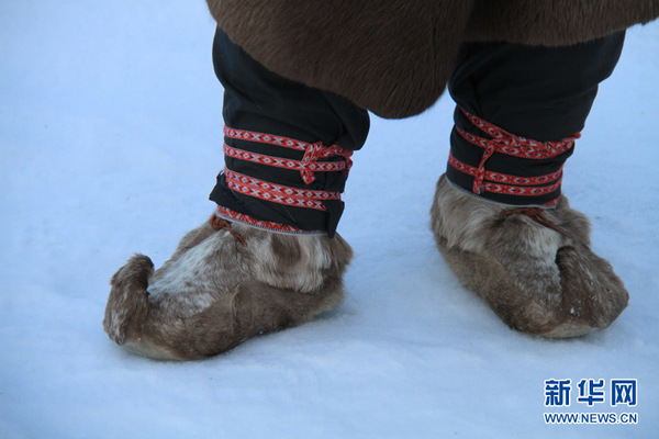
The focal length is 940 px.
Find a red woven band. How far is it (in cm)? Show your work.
Pixel: (291, 144)
Opposite edges: (225, 144), (352, 165)
Span in pixels = sqrt((352 - 225)^2 + (165 - 144)^2) = 129 px
Physical span ≈ 15.0 cm
Distance from the camera = focal length * physical span / span in pixels = 940 * 15.0 / 129 = 109.3 cm
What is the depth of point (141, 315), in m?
1.075
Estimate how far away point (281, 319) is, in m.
1.148
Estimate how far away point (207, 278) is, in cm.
110.6
